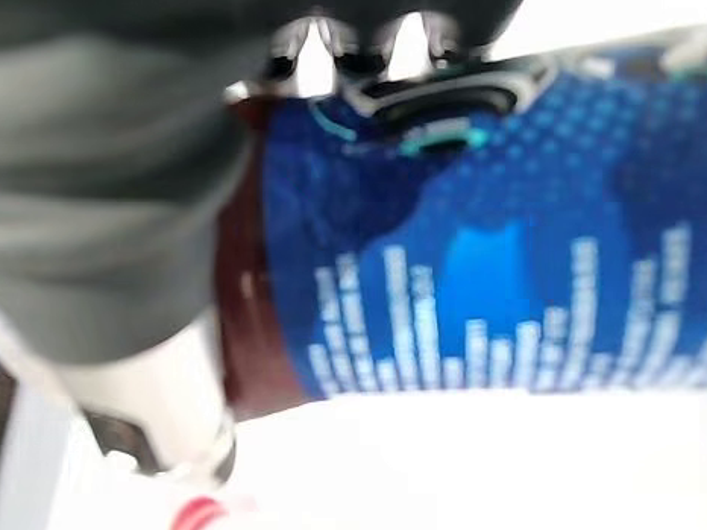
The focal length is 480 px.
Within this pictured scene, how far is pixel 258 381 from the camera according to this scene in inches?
4.35

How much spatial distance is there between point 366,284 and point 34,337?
0.062m

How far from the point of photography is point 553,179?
0.105m

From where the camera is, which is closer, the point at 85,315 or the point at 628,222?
the point at 85,315

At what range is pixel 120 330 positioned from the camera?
76 millimetres

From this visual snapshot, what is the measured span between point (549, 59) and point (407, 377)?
0.231 feet

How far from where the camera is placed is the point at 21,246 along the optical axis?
0.058 m

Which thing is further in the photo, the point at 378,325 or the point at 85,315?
the point at 378,325

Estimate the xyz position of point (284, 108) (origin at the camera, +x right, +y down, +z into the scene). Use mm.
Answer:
(-14, -32, 99)

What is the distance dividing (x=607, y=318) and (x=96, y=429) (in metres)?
0.115

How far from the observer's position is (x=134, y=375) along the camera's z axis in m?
0.088

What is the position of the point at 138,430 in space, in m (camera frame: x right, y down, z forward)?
(-0.051, 0.040, 0.107)

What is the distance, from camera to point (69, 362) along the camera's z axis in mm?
76

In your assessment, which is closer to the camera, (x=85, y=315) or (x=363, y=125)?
(x=85, y=315)

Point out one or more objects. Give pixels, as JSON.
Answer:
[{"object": "blue label", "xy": [554, 277]}]

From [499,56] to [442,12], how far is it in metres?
0.021

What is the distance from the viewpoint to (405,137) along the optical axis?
10.0cm

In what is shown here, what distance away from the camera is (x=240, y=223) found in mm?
88
